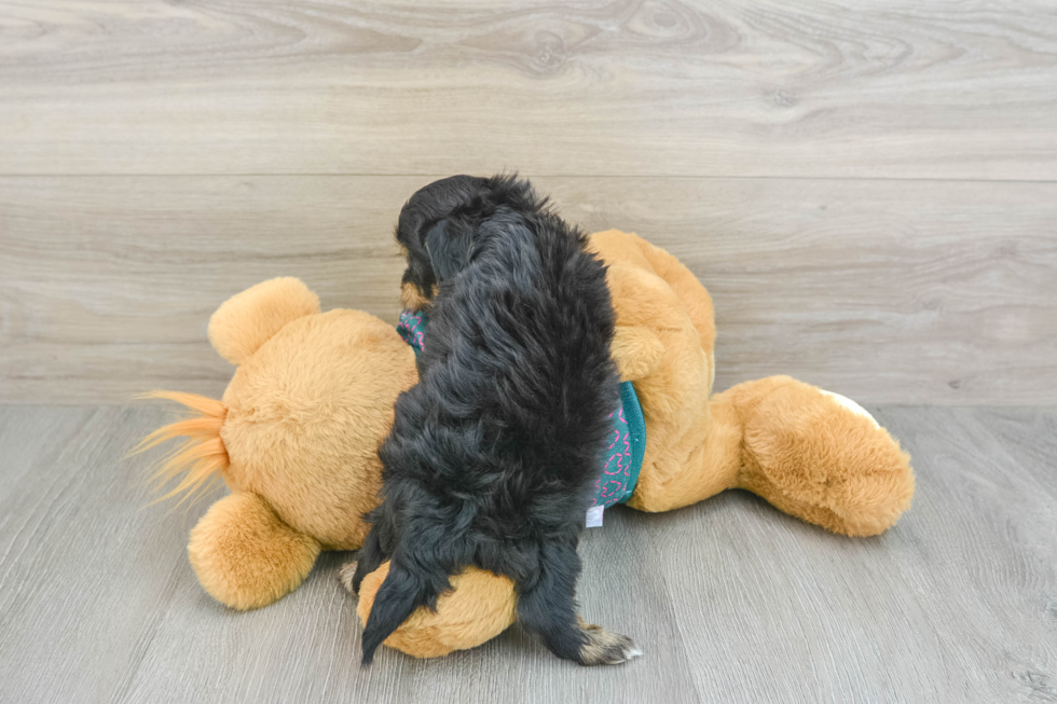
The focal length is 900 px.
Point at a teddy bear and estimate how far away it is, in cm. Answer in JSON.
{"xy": [361, 375], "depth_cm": 61.3}
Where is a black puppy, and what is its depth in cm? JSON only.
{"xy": [494, 413], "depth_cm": 52.4}
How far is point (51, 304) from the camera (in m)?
0.82
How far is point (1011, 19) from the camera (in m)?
0.74
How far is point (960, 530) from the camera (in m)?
0.69
